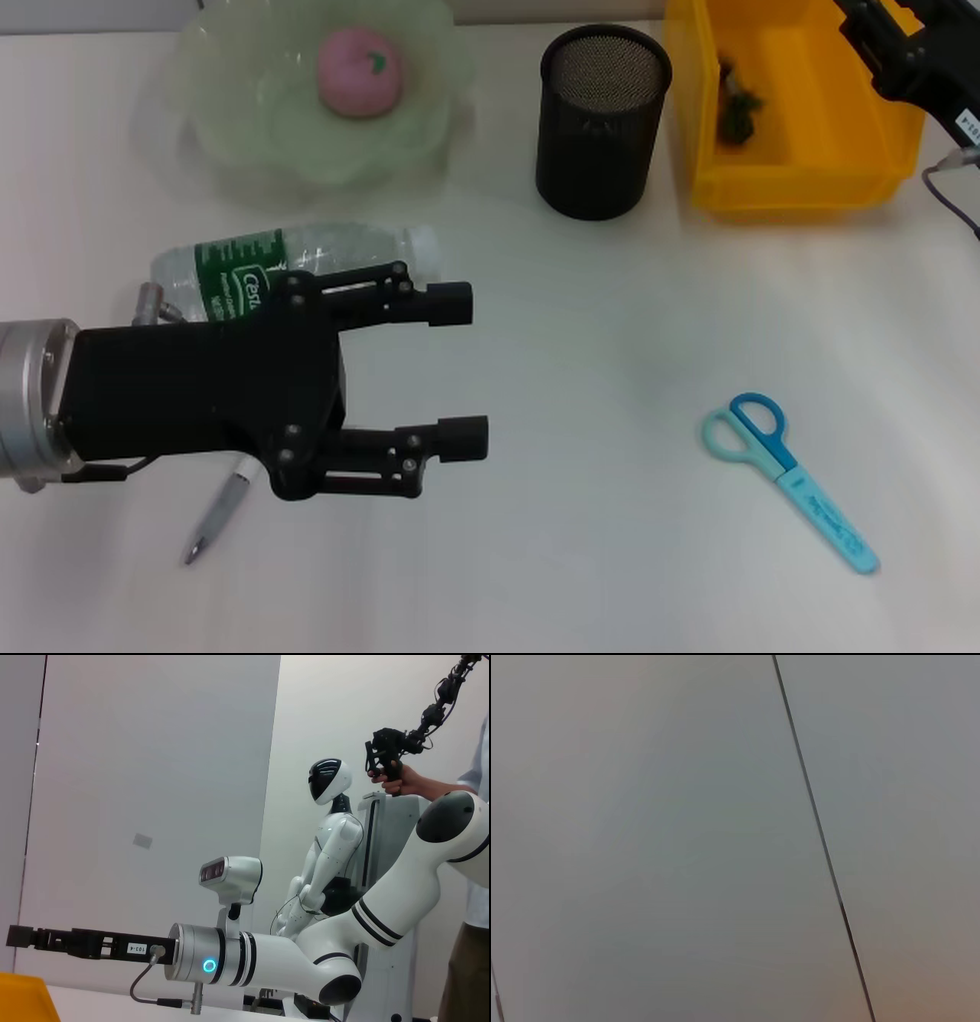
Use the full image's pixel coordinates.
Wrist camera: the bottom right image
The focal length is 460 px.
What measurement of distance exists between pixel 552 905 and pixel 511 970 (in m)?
0.095

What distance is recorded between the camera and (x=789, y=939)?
396mm

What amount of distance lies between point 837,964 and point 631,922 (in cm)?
19.9

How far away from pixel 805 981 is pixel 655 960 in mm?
145

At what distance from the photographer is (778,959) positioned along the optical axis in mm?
399

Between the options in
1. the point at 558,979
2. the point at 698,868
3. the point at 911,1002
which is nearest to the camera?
the point at 911,1002

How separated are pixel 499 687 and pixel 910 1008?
0.522 m

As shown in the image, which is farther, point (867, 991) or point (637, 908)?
point (637, 908)

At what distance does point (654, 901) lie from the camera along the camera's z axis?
0.442m

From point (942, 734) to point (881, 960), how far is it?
7.32 inches

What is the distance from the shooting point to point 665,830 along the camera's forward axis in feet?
1.437

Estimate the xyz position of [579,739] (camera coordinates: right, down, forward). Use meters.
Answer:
(-0.164, -0.101, 0.473)

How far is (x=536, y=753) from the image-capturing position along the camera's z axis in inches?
19.47

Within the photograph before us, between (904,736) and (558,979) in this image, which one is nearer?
(904,736)

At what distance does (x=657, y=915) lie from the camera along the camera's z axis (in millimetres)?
440

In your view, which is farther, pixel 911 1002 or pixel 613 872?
pixel 613 872

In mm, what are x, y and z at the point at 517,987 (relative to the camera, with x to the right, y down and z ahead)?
(-242, 160, 508)

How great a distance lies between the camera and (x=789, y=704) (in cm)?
41.1

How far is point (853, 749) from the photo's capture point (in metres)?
0.389

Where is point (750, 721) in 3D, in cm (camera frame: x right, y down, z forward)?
(0.9, -10.5, 41.1)

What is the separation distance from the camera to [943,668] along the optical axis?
0.367m

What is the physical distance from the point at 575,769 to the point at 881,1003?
14.21 inches

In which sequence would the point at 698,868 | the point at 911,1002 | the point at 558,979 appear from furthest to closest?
1. the point at 558,979
2. the point at 698,868
3. the point at 911,1002
